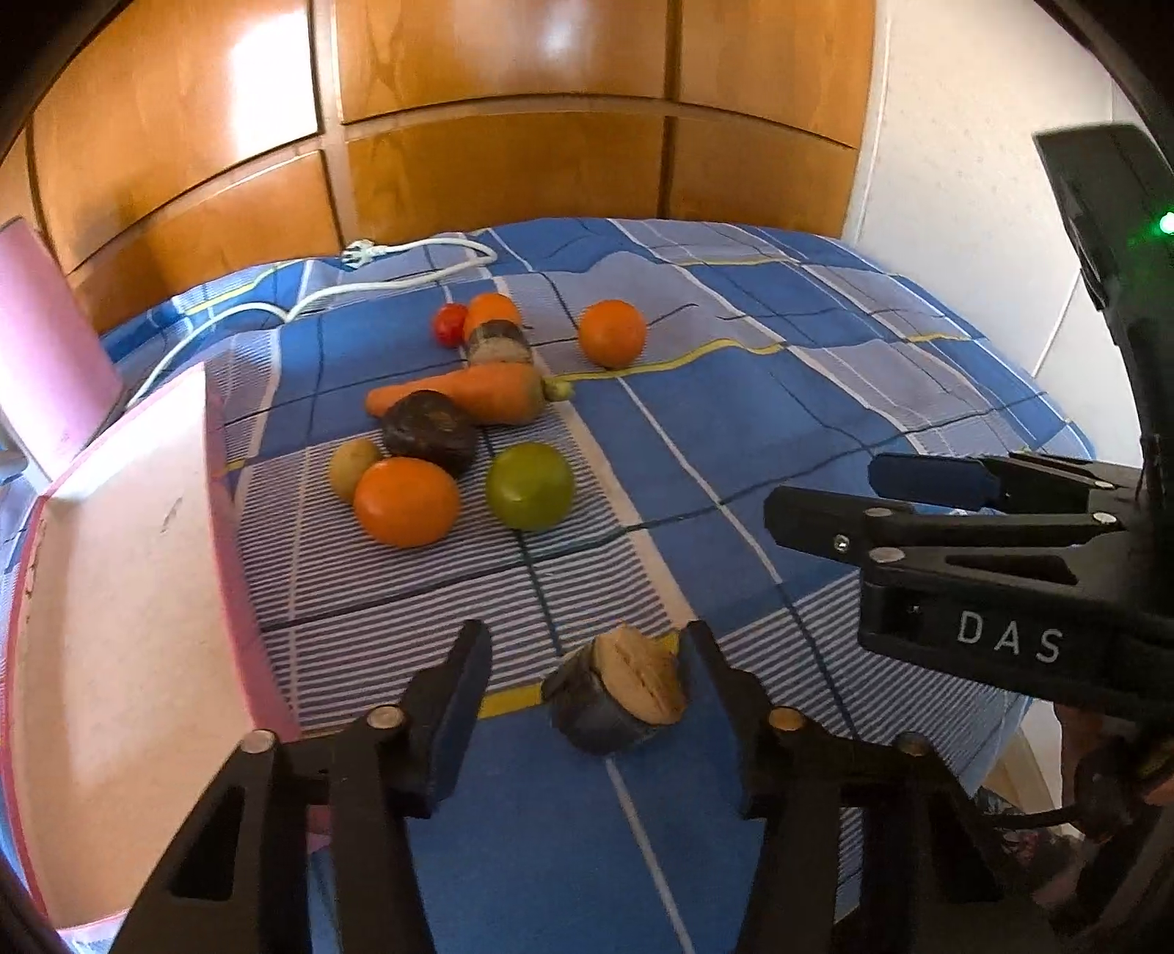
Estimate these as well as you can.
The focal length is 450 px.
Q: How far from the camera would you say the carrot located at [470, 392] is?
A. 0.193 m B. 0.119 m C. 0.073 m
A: A.
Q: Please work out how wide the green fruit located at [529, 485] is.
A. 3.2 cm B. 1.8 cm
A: A.
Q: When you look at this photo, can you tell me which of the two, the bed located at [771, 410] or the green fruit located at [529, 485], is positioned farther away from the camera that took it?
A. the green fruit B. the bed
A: B.
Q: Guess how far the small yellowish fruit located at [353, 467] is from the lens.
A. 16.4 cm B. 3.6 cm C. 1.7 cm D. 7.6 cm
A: A.
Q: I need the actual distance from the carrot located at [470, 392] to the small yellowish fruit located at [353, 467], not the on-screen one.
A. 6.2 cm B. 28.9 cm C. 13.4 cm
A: A.
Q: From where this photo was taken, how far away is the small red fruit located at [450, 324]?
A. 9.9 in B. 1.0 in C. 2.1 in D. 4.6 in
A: A.
